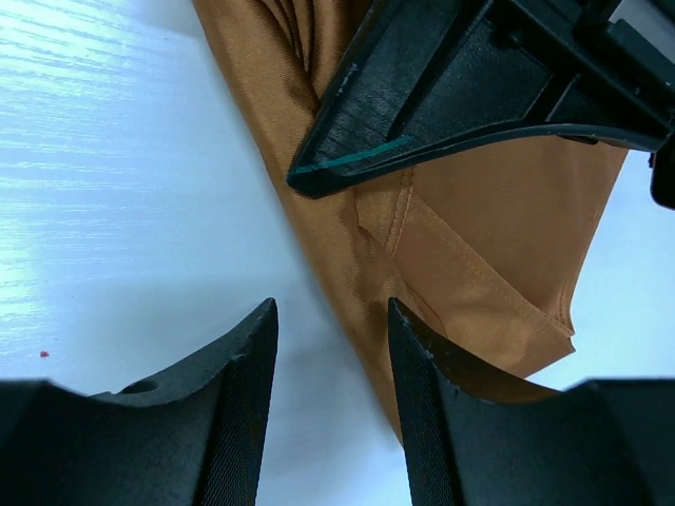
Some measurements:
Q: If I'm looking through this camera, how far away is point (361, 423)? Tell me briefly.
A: The depth of point (361, 423) is 7.5 in.
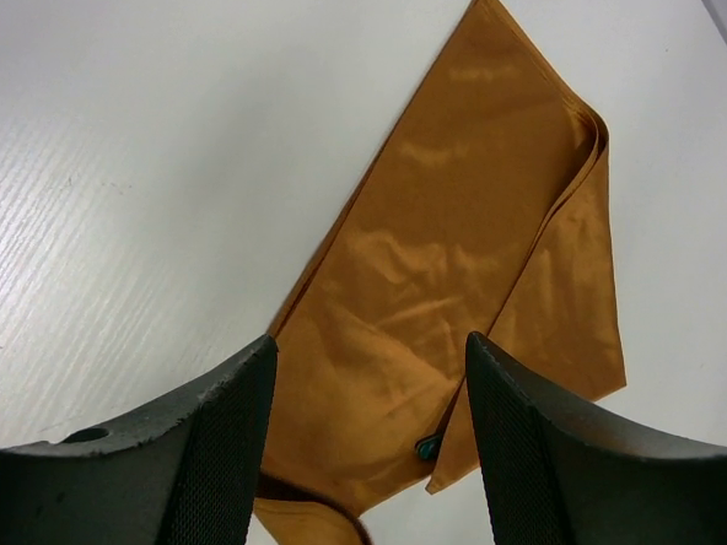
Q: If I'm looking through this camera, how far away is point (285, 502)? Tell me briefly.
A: The depth of point (285, 502) is 12.0 in.
